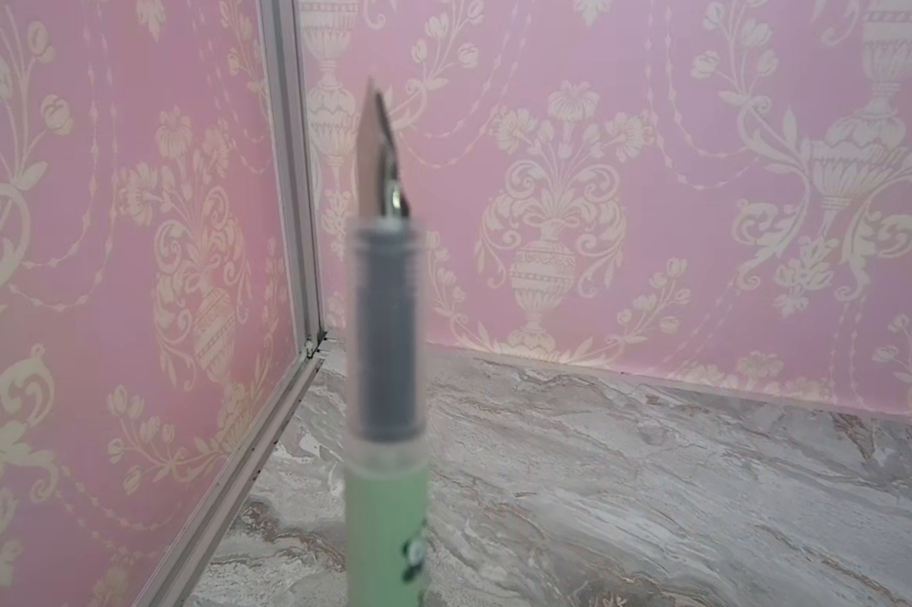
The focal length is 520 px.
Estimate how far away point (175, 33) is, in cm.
43.5
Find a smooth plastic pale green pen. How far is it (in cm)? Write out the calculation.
Position in the image: (387, 471)
Edges: (345, 447), (424, 447)
Size in pixels = 424 - 345 = 79 px
True size ≈ 1.0 cm
Depth = focal length * true size / size in pixels = 520 * 1.0 / 79 = 6.6 cm
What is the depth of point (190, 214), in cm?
48.6
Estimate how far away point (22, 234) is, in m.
0.325
